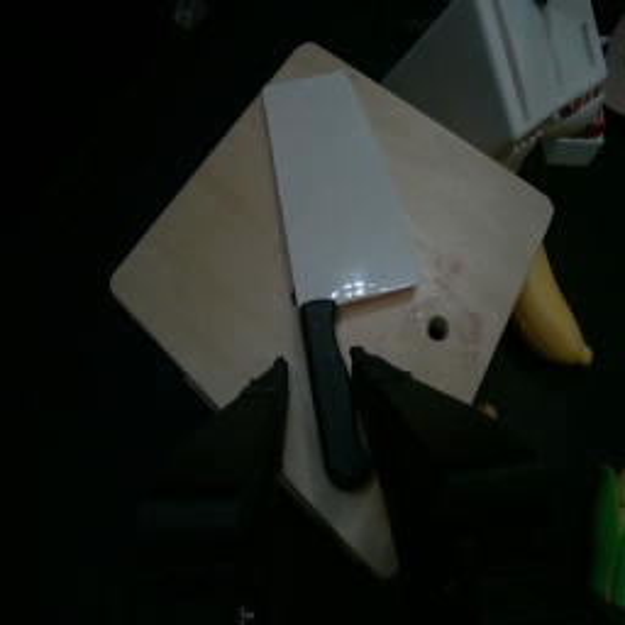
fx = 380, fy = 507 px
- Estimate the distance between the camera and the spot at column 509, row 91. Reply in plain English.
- Depth: 7.7 inches.
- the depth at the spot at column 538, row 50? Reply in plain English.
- It's about 7.9 inches away.
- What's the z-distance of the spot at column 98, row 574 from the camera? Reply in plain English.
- Estimated at 10.0 inches.
